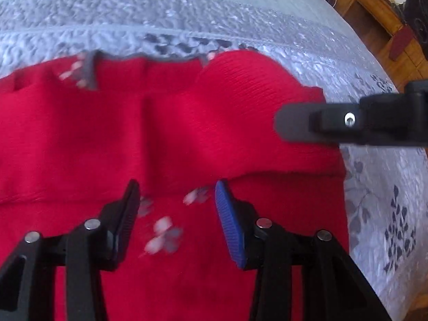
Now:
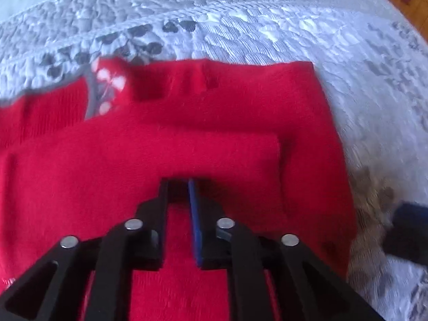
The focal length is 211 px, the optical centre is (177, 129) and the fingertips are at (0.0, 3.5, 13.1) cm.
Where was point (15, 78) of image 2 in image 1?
[117, 41]
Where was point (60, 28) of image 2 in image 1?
[154, 18]
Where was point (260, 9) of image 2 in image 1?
[292, 51]
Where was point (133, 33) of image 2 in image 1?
[220, 44]
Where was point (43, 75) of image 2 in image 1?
[149, 48]
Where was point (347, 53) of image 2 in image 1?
[338, 89]
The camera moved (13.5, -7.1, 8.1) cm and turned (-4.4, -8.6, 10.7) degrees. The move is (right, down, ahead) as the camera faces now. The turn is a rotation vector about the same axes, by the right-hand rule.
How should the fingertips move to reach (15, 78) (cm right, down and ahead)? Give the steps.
Same point in image 1: (117, 41)
Lens distortion: too large to triangulate
Depth by eye ≈ 20.0 cm
Right of the camera ≈ -20.2 cm
Down from the camera ≈ -6.4 cm
Offset = (right, down, depth) − fingertips = (-20.2, -6.4, 20.0) − (0.0, 3.5, 13.1) = (-20.2, -9.9, 6.9) cm
Would the fingertips close on that exact spot? no
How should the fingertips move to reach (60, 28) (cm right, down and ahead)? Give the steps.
Same point in image 1: (154, 18)
Lens distortion: too large to triangulate
Depth by eye ≈ 23.4 cm
Right of the camera ≈ -16.2 cm
Down from the camera ≈ -13.9 cm
Offset = (right, down, depth) − fingertips = (-16.2, -13.9, 23.4) − (0.0, 3.5, 13.1) = (-16.2, -17.4, 10.3) cm
Would the fingertips close on that exact spot? no
